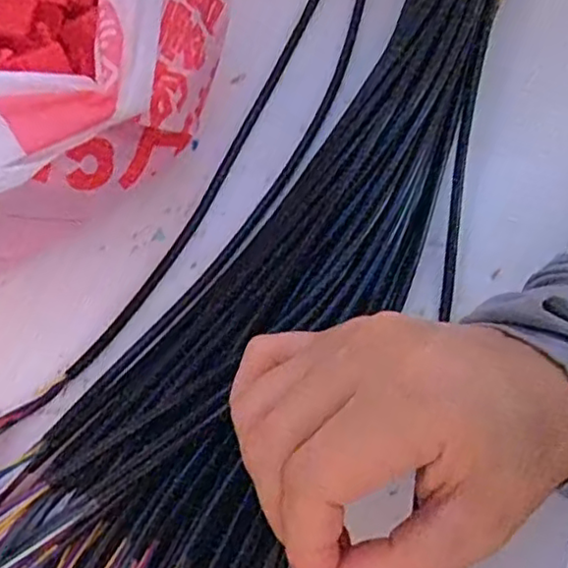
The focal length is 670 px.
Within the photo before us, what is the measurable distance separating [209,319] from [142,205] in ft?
0.26

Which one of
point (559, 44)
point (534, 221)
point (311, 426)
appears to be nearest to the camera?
point (311, 426)

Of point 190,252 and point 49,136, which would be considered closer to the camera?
point 49,136

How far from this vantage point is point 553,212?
61.3cm

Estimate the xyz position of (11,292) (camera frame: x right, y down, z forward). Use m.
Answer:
(-0.128, 0.005, 0.314)

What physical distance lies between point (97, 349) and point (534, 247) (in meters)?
0.45

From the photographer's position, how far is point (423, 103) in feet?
1.07

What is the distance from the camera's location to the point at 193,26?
0.972ft

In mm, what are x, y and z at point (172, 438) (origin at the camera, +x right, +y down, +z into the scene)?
(-44, 61, 257)

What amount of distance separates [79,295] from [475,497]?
0.672ft

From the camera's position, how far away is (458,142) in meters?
0.33

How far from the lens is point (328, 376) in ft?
0.61

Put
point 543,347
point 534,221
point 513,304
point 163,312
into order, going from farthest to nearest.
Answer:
point 534,221
point 163,312
point 513,304
point 543,347

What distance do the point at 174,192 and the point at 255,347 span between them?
0.465 ft

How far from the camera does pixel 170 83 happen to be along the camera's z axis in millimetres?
278

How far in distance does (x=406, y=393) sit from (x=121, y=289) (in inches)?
7.09

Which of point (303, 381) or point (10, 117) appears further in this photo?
point (10, 117)

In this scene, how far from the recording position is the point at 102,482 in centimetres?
25.4

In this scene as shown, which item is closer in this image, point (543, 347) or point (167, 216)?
point (543, 347)

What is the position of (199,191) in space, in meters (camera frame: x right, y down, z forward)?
(-0.042, -0.045, 0.335)

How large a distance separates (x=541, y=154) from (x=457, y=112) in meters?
0.29

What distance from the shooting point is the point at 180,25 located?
29.0 cm

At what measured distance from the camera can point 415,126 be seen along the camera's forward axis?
32.5 cm
